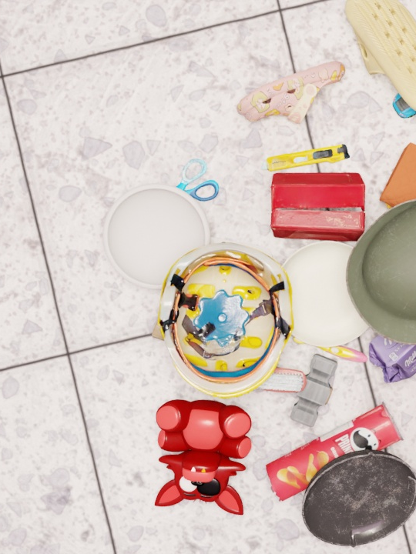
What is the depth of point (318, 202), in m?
1.11
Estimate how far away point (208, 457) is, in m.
1.12
